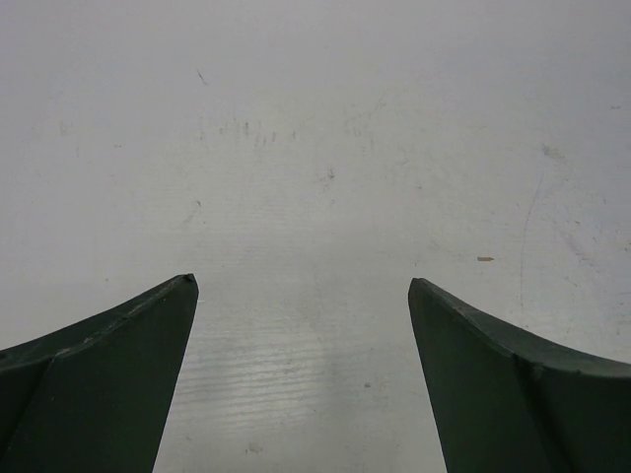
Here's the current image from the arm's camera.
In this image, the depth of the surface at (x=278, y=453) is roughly 20.4 cm.
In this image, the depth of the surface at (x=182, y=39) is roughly 32.3 cm.
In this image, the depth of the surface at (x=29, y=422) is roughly 6.5 cm.
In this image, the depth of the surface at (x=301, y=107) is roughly 30.8 cm.
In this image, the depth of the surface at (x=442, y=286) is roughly 25.8 cm.
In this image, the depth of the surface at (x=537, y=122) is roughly 33.8 cm.
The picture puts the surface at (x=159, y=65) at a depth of 30.7 cm.
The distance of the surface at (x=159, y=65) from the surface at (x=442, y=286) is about 27.4 cm.
